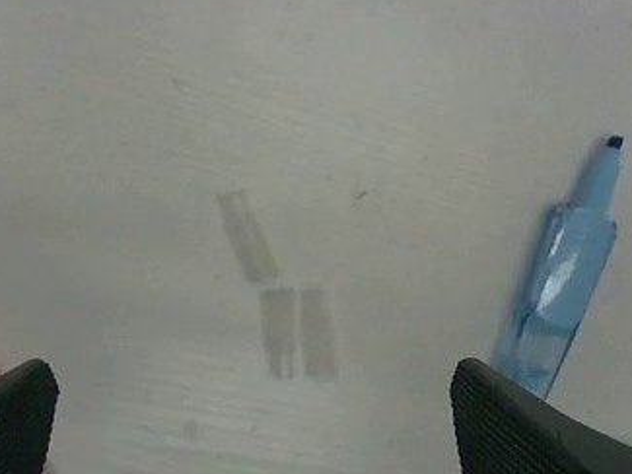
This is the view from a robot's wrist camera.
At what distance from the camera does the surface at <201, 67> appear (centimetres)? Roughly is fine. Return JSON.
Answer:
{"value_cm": 26}
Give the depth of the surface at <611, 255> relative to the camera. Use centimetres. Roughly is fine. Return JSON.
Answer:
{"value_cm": 30}
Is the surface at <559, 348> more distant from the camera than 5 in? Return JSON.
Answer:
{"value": true}
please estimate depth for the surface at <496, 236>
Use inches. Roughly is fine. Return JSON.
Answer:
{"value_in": 11}
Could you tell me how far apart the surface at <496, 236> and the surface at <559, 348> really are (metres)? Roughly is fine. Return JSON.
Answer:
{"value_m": 0.05}
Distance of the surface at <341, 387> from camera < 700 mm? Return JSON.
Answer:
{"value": true}
